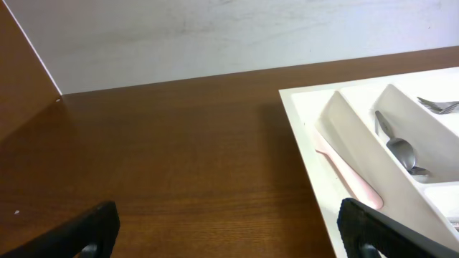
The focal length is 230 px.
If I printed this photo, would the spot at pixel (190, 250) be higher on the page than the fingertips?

No.

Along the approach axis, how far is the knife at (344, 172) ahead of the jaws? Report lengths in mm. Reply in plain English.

For the fingertips to be even with the knife at (344, 172), the arm must advance 174 mm.

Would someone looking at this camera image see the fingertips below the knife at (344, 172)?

Yes.

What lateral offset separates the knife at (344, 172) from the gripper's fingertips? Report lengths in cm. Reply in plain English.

The side-to-side move that centers the gripper on the knife at (344, 172) is 14.8 cm right.

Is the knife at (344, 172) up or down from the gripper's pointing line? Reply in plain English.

In the end effector's frame, pointing straight at the knife at (344, 172) requires the gripper to move down.

